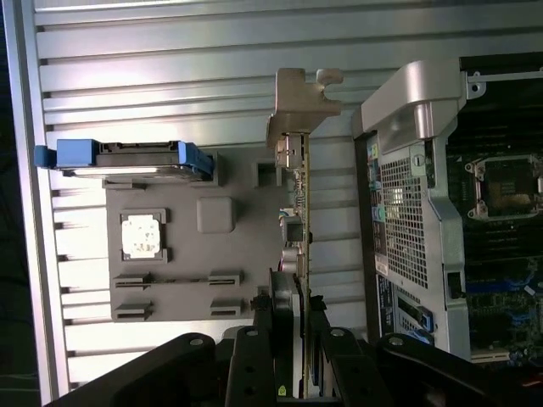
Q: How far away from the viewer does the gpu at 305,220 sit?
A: About 14 cm from the camera.
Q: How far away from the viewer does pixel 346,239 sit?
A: About 41 cm from the camera.
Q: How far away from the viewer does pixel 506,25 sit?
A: About 41 cm from the camera.
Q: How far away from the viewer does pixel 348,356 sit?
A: About 9 cm from the camera.
